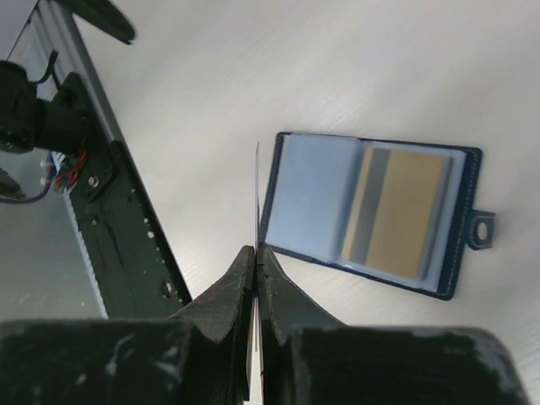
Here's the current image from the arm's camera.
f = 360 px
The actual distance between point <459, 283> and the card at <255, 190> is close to 18 centimeters.
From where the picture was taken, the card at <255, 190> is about 33 centimeters away.
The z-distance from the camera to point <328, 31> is 30 centimeters.
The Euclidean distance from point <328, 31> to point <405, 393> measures 32 centimeters.
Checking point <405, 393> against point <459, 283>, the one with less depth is point <405, 393>.
